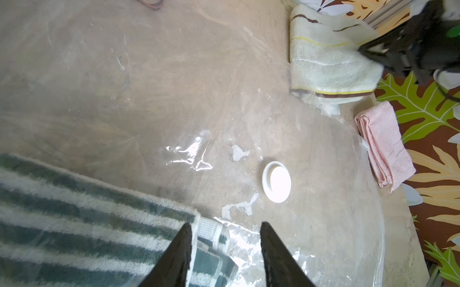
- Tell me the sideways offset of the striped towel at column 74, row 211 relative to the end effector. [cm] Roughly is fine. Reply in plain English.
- 11 cm left or so.
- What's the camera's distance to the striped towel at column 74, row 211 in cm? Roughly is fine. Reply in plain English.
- 11 cm or so.
